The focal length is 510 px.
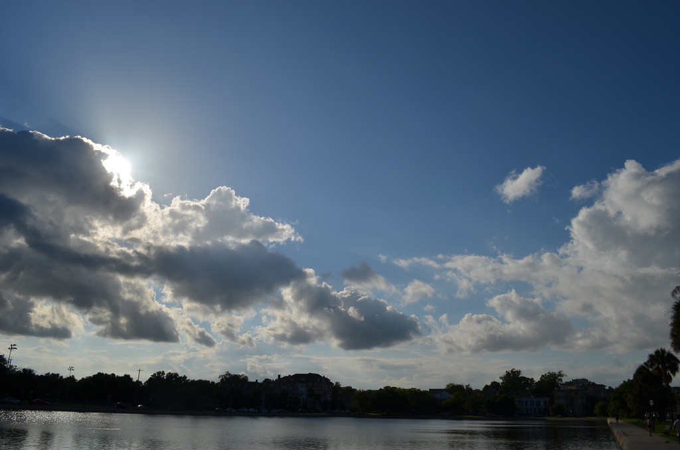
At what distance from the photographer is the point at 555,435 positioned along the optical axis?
6644 centimetres

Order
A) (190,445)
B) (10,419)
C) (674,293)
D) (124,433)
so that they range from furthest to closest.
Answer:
(10,419) > (124,433) > (190,445) > (674,293)

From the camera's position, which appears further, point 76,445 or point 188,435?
point 188,435

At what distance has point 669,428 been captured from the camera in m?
46.8

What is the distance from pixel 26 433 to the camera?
45250 mm

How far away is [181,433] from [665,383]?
68789 mm

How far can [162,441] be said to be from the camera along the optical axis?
1805 inches

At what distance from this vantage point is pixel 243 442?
159ft

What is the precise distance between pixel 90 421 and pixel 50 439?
30101mm

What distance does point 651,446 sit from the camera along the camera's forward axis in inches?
1447

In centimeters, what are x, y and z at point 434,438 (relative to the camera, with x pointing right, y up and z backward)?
(1137, -2566, -6141)

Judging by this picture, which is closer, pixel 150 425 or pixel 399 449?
pixel 399 449

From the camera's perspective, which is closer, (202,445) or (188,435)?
(202,445)

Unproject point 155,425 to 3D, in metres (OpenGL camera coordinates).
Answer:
(-24.77, -26.82, -68.44)

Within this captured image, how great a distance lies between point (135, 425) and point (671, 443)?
193 feet

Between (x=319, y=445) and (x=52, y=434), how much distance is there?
24.2 metres

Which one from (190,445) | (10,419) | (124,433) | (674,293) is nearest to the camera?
(674,293)

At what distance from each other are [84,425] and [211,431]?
1454 cm

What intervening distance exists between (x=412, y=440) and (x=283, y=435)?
15122 millimetres

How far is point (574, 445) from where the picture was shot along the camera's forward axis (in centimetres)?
4928

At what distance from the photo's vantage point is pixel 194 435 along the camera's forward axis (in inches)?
2114

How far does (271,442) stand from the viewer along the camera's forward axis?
49500 mm

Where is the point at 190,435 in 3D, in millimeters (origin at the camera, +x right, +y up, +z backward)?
(-15611, -22078, -53500)
